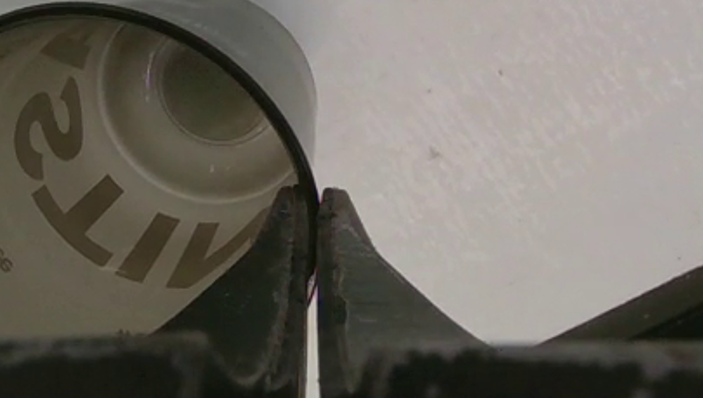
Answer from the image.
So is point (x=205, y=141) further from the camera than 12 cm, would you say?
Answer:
yes
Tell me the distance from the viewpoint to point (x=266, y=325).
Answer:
About 8.3 cm.
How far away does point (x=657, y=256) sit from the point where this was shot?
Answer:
Approximately 27.4 cm.
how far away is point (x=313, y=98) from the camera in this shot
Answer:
Depth: 24.9 cm.
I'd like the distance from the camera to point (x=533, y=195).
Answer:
I'd say 26.6 cm.
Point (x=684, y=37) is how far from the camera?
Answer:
23.8 cm, roughly.
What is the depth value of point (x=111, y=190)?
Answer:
It's 20.8 cm away.
